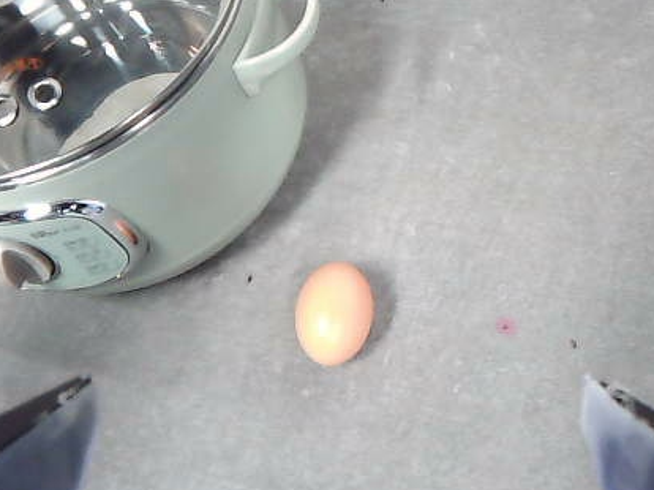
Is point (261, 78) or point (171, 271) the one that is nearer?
point (261, 78)

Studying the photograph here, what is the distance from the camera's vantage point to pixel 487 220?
1.390 feet

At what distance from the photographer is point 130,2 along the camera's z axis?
0.461 m

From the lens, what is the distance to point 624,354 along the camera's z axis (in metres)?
0.367

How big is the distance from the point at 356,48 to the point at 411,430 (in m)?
0.277

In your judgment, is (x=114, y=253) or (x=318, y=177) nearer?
(x=114, y=253)

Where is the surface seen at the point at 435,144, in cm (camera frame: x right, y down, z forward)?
(7.0, -6.5, 45.8)

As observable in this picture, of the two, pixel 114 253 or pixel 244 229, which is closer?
pixel 114 253

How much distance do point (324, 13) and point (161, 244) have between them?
23.5 centimetres

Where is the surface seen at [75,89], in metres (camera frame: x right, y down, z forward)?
(-0.171, -0.106, 0.497)

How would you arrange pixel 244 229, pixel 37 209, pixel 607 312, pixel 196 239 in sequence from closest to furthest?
pixel 37 209
pixel 607 312
pixel 196 239
pixel 244 229

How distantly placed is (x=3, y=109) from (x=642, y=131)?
0.403 meters

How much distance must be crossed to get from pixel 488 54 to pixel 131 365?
1.010 feet

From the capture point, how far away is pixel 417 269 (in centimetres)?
42.0

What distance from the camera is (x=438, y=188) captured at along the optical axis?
17.39 inches

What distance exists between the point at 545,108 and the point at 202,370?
0.268m

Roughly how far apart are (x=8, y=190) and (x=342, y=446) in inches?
8.30

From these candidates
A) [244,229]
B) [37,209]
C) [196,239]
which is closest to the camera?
[37,209]

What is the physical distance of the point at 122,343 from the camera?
17.47 inches

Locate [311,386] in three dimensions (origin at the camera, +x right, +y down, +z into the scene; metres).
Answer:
(-0.008, 0.080, 0.402)

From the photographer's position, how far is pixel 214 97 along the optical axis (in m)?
0.363

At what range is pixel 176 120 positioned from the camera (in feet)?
1.153

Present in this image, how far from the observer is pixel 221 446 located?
15.65 inches
